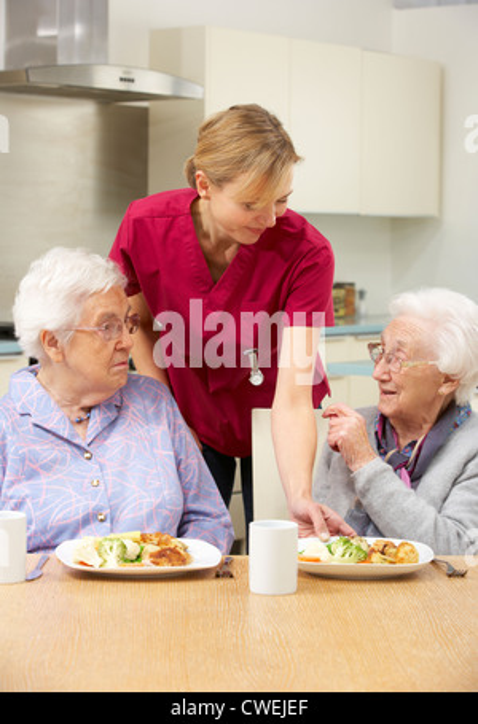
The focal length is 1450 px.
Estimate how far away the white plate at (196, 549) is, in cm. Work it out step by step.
Endpoints: (59, 561), (222, 558)
True size ≈ 26.9 cm
Size in pixels = √((222 - 59)² + (561 - 558)²) = 163 px
Distance from the camera = focal length · true size / size in pixels = 1450 · 26.9 / 163 = 239.3 cm
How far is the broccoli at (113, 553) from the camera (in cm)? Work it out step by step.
Endpoints: (111, 536), (111, 567)
True size ≈ 5.1 cm
Size in pixels = 567 - 536 = 31 px
Distance from the camera = focal length · true size / size in pixels = 1450 · 5.1 / 31 = 238.5 cm
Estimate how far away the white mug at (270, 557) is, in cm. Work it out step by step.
Endpoints: (274, 520), (273, 595)
True size ≈ 12.0 cm
Size in pixels = √((274 - 273)² + (595 - 520)²) = 75 px
Distance from the camera = focal length · true size / size in pixels = 1450 · 12.0 / 75 = 232.0 cm
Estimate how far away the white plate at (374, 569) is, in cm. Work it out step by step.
Endpoints: (299, 572), (432, 550)
True size ≈ 22.0 cm
Size in pixels = √((432 - 299)² + (572 - 550)²) = 135 px
Distance from the camera = focal length · true size / size in pixels = 1450 · 22.0 / 135 = 236.3 cm
